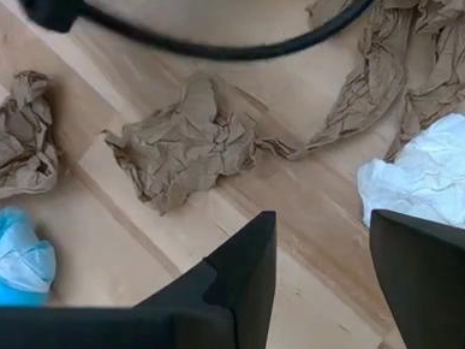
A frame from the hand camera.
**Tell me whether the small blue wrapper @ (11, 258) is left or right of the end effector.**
left

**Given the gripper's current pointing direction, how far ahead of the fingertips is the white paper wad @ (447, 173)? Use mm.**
70

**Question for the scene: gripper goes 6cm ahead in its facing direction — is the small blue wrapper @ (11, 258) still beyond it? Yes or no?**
Yes

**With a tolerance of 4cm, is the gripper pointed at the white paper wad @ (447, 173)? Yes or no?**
No

